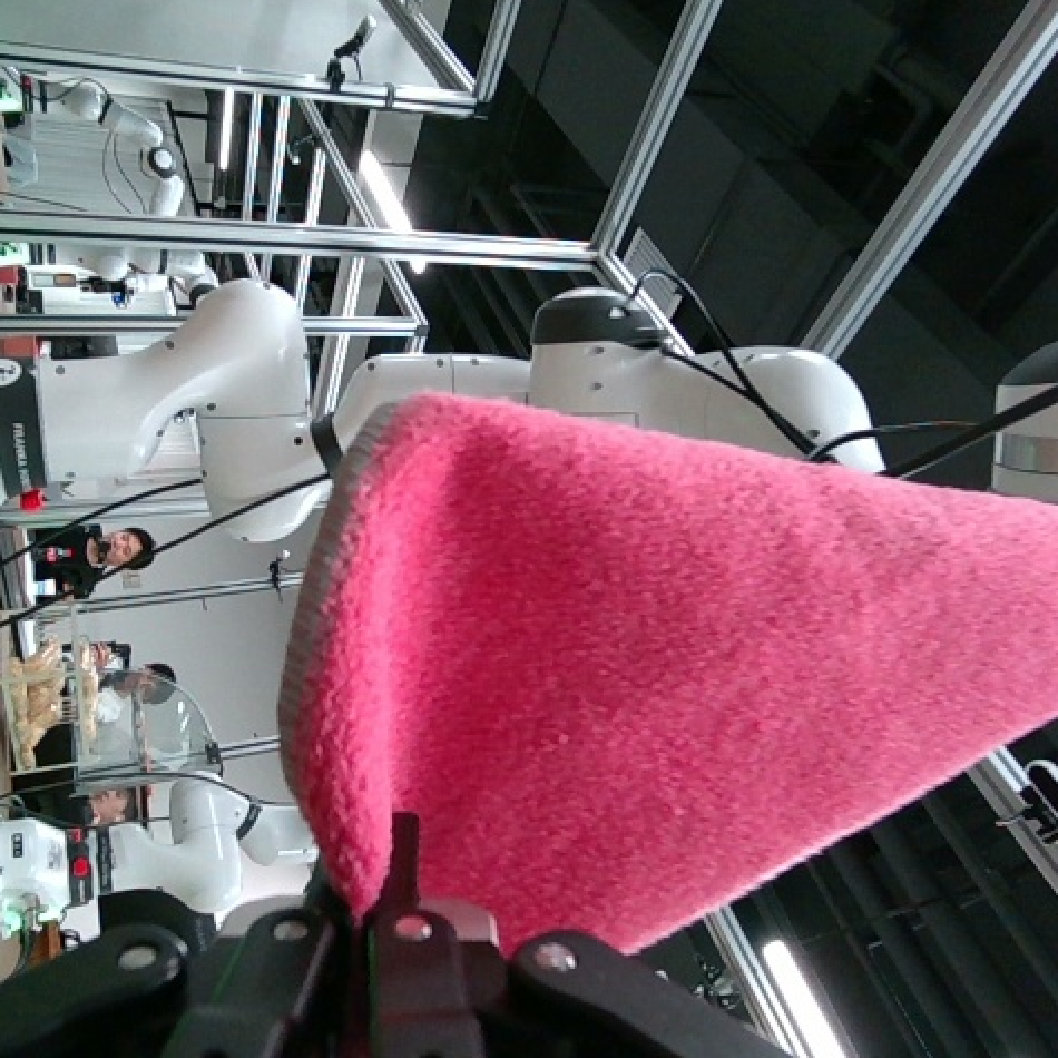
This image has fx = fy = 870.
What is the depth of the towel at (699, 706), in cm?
16.4
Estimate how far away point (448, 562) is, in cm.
15.0
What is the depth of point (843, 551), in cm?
16.2
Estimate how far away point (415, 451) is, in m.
0.14
